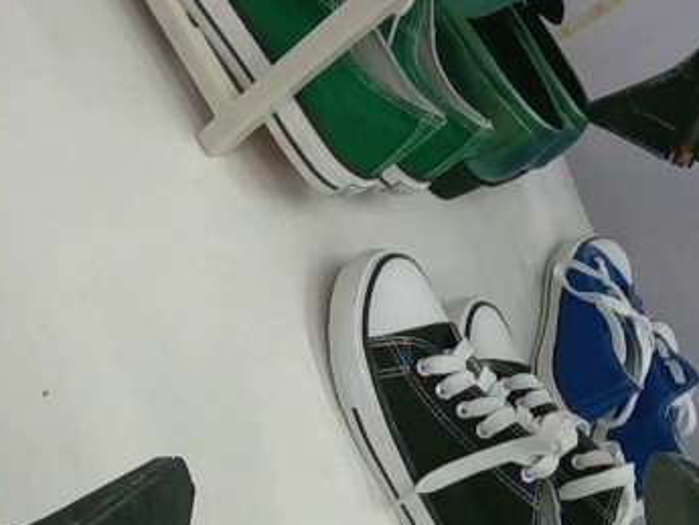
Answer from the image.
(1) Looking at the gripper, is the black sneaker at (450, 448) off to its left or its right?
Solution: In the photo, the black sneaker at (450, 448) is found to the right of the gripper.
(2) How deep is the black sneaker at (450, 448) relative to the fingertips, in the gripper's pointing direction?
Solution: Depth-wise, along the approach, the black sneaker at (450, 448) lies in front of the fingers by 0.169 metres.
